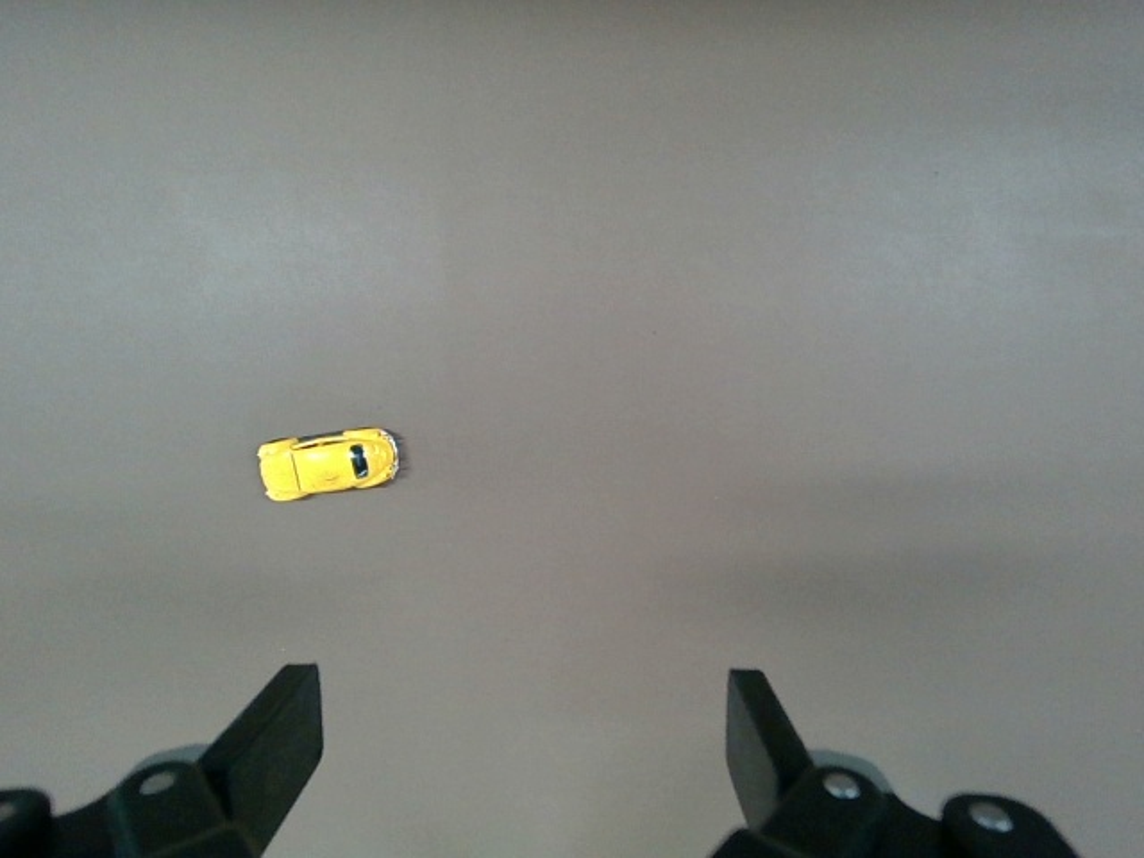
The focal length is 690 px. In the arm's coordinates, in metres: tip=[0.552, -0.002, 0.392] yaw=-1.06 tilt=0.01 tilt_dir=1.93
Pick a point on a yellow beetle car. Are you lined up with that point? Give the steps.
Yellow beetle car: pixel (304, 465)
Spot straight below the gripper: (565, 449)
Error right in the image ≈ -0.200 m
Error up in the image ≈ -0.005 m
Image right, in the arm's axes = (cos(yaw), sin(yaw)) = (cos(-1.06), sin(-1.06)) = (0.489, -0.872)
Image up, in the arm's axes = (-sin(yaw), cos(yaw)) = (0.872, 0.489)
Move = error right × image right + error up × image up = -0.200 × (0.489, -0.872) + (-0.005) × (0.872, 0.489) = (-0.102, 0.172) m
New position = tip + move = (0.552, -0.002) + (-0.102, 0.172) = (0.450, 0.170) m
Length of the move = √((-0.102)² + 0.172²) = 0.200 m
Lined up (within 0.02 m)? 0.200 ≥ 0.02, so no
